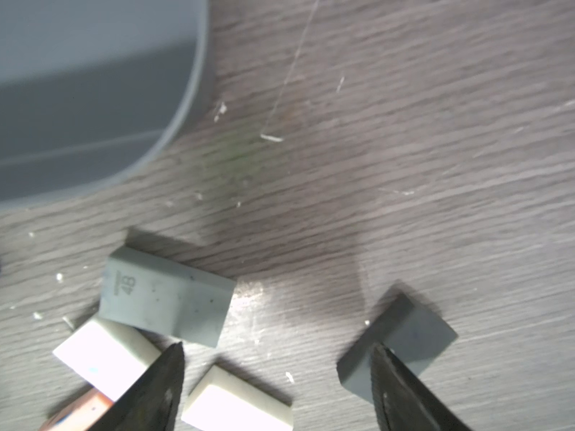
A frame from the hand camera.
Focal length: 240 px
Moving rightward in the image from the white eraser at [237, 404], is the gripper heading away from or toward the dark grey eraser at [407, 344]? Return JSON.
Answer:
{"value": "toward"}
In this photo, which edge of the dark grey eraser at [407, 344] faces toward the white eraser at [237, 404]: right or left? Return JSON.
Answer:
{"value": "left"}
